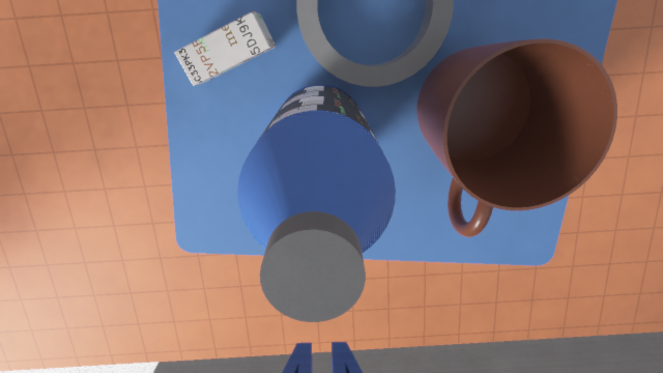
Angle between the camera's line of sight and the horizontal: 71°
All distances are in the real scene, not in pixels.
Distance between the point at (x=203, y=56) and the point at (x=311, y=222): 20 cm
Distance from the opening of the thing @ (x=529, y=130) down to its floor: 9 cm
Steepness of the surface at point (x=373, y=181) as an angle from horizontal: 64°
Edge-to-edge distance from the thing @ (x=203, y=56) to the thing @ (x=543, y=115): 11 cm
